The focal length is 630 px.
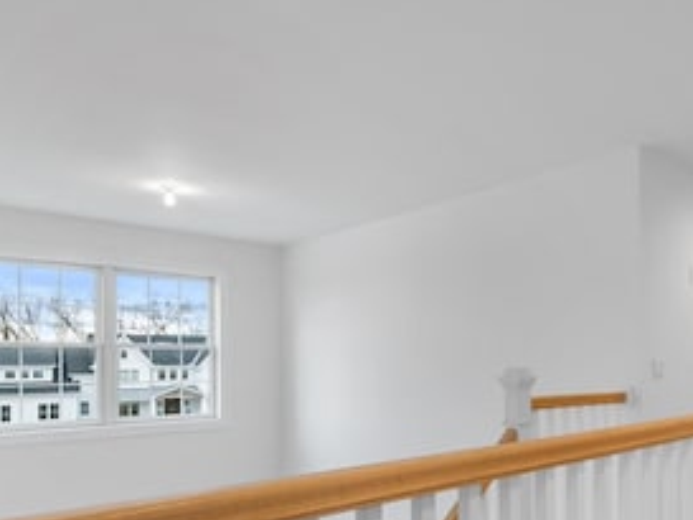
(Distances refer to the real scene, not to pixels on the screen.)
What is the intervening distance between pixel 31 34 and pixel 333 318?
342 centimetres

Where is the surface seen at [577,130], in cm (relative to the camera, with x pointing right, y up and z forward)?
(120, 67, 319)

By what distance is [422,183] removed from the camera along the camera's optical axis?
14.1ft

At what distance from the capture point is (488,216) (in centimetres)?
426

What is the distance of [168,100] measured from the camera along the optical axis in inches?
130

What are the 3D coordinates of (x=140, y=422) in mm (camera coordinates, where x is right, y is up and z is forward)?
(-1613, -1406, 5803)

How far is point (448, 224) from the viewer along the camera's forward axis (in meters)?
4.62

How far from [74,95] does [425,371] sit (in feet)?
8.80

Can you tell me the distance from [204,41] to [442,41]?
0.89 meters

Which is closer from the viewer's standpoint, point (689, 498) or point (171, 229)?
point (689, 498)

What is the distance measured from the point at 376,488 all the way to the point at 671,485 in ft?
3.53

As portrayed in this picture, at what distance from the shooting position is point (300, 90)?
307 centimetres

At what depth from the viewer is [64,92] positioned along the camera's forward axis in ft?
10.9

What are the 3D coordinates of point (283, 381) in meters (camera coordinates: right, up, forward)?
(-0.54, -1.22, 6.45)

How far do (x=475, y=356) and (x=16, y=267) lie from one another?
11.6 feet

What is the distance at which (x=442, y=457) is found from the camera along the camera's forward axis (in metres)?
1.00

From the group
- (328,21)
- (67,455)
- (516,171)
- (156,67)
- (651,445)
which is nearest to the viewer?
(651,445)

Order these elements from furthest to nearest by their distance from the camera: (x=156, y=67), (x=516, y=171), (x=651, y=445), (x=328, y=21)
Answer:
(x=516, y=171) > (x=156, y=67) > (x=328, y=21) > (x=651, y=445)

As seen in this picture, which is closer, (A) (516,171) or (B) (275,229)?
(A) (516,171)

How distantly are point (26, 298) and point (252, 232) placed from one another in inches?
67.2

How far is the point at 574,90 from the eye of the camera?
9.07 ft

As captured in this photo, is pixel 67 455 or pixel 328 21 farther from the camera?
pixel 67 455

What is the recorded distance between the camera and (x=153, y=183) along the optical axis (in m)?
4.71
